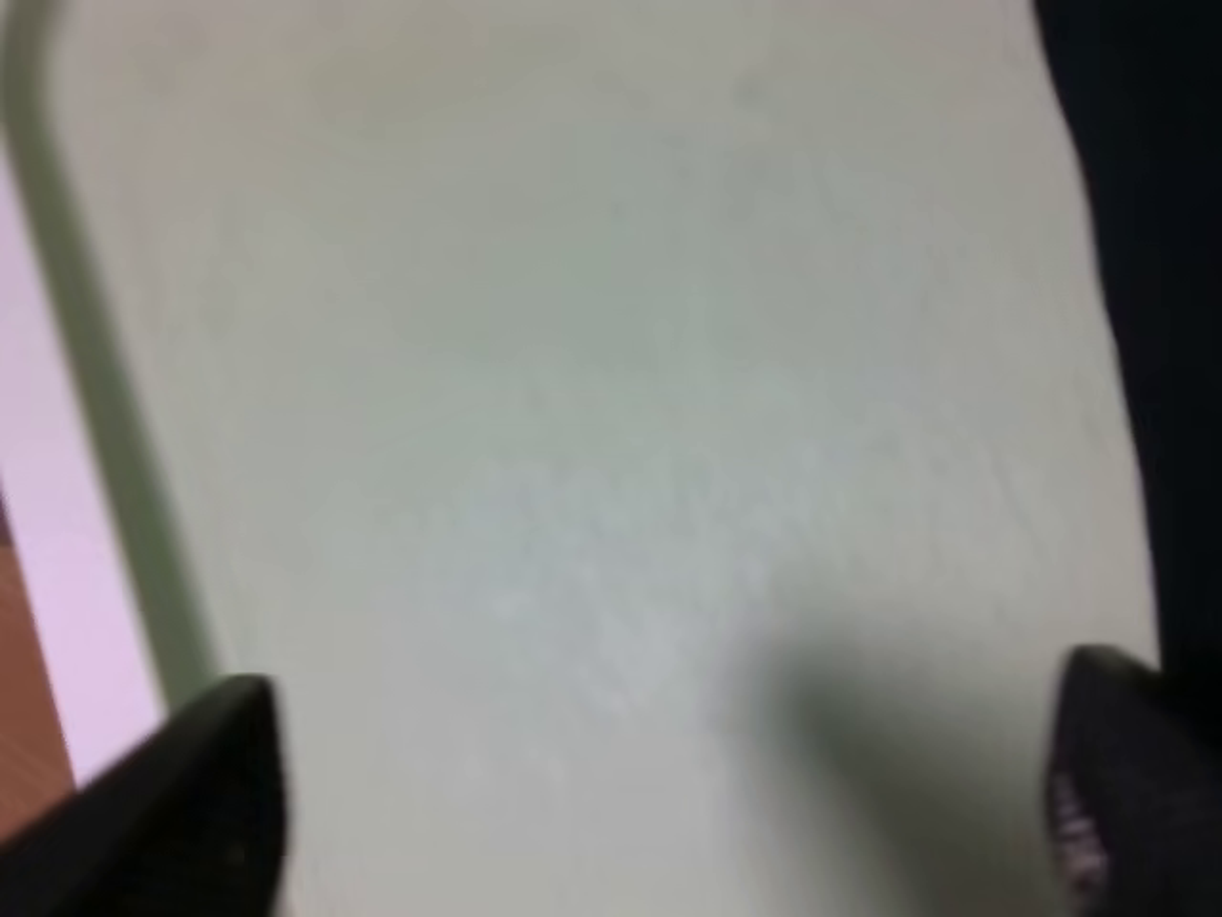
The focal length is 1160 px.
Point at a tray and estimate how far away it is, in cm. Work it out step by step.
Location: (575, 383)
Opposite edges: (161, 458), (1131, 458)
Span in the image = 1131 - 161 = 970 px
True span ~ 18.9 cm
Depth = focal length * true span / span in the image = 1160 * 18.9 / 970 = 22.6 cm
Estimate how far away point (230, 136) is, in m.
0.25
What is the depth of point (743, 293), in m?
0.20
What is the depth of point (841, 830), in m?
0.19
